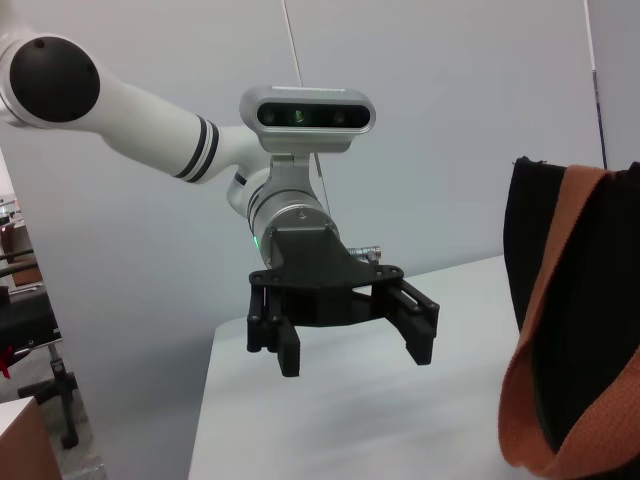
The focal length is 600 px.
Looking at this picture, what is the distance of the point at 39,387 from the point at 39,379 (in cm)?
12.0

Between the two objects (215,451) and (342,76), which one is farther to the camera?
(342,76)

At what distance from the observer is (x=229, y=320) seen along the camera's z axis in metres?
0.84

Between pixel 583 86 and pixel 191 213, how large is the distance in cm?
56.4

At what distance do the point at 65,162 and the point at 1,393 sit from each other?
6.365 feet

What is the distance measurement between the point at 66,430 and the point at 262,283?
2016 mm

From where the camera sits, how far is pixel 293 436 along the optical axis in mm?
482

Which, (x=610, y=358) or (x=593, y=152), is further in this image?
(x=593, y=152)

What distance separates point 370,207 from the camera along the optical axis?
842 mm

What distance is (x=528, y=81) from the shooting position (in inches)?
32.84

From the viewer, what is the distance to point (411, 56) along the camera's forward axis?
2.648 ft

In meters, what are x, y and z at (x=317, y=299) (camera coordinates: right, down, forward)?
(-0.005, 0.034, 0.356)

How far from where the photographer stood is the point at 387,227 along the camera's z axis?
2.792 feet

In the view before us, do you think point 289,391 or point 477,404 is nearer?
point 477,404

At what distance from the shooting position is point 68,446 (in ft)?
6.64

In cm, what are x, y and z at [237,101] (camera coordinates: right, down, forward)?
(-11.6, -18.2, 78.9)

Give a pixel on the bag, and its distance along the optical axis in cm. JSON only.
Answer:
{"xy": [545, 301], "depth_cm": 32.5}

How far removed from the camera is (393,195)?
84.3 cm
